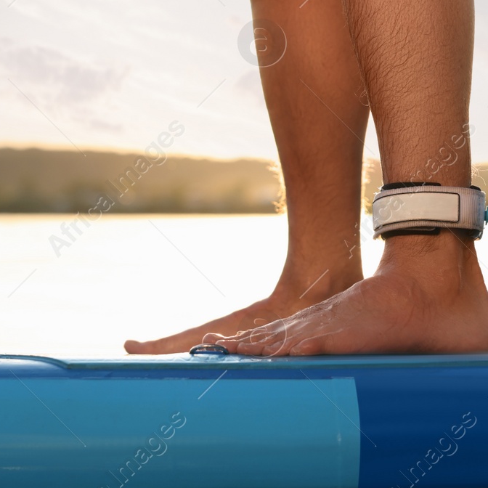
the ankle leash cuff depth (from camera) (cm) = 119.9
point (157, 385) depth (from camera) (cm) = 107.9
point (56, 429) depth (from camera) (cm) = 106.0
